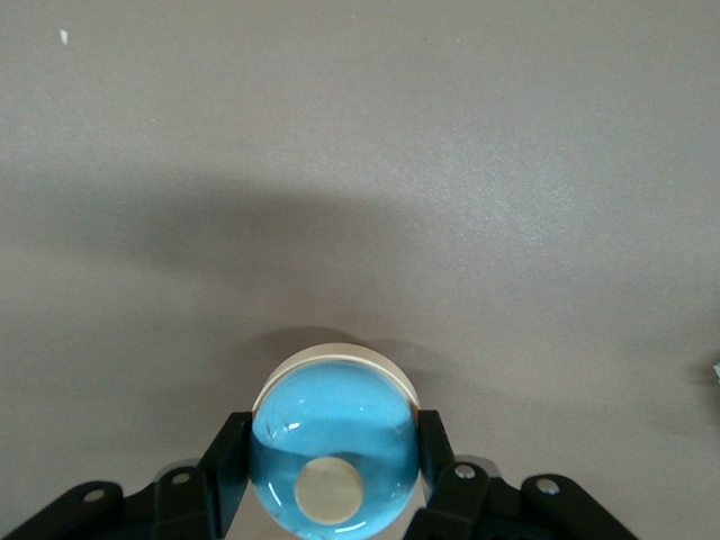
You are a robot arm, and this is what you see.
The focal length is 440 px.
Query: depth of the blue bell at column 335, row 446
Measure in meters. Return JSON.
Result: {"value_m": 0.126}
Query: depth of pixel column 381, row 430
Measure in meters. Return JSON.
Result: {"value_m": 0.130}
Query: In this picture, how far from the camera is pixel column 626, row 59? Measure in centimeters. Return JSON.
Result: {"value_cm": 16.9}
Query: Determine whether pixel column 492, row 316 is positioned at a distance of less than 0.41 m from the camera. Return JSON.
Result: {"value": true}
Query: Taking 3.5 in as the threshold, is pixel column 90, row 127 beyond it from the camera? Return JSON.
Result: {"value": true}
